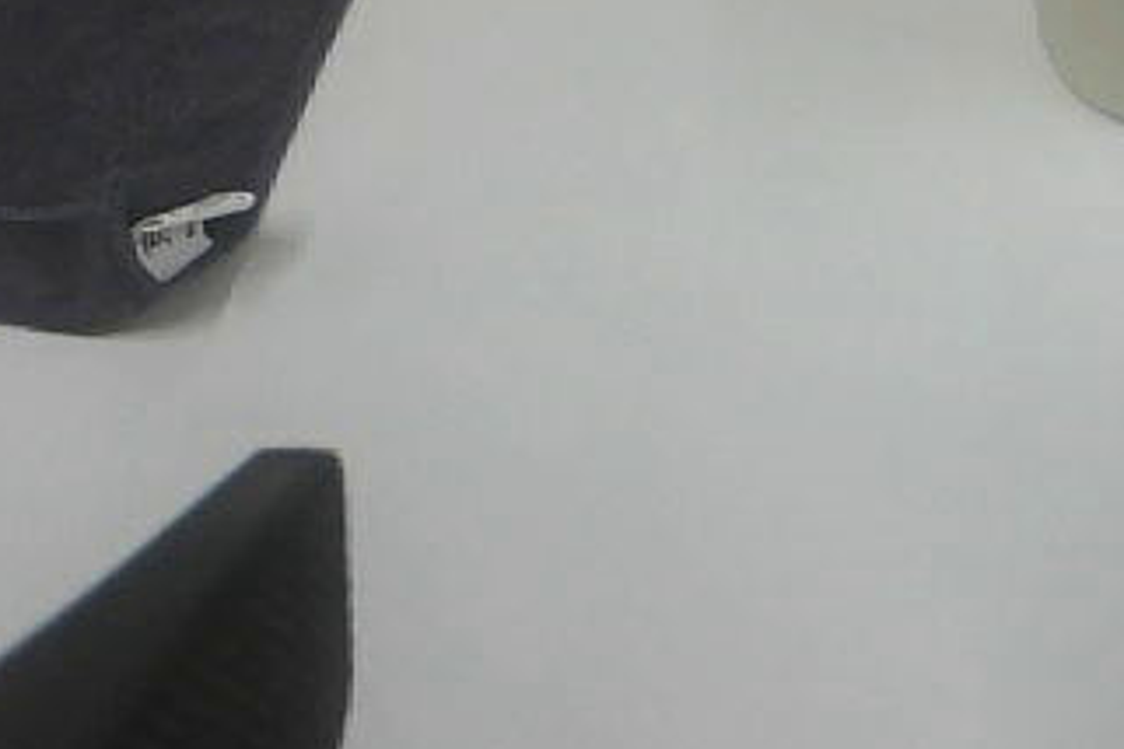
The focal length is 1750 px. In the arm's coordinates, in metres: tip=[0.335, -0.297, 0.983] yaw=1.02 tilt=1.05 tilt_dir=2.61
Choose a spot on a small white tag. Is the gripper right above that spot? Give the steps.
Small white tag: at (187, 232)
Where the gripper would land: below the image
Error right in the image: about -0.144 m
Error up in the image: about 0.202 m
Image right, in the arm's axes = (cos(yaw), sin(yaw)) = (cos(1.02), sin(1.02)) = (0.523, 0.852)
Image up, in the arm's axes = (-sin(yaw), cos(yaw)) = (-0.852, 0.523)
Move = error right * image right + error up * image up = -0.144 * (0.523, 0.852) + 0.202 * (-0.852, 0.523) = (-0.247, -0.017) m
Goal = tip + move = (0.335, -0.297) + (-0.247, -0.017) = (0.088, -0.314) m
Length of the move = sqrt((-0.247)^2 + (-0.017)^2) = 0.248 m
Lined up (within 0.02 m)? 0.248 >= 0.02, so no
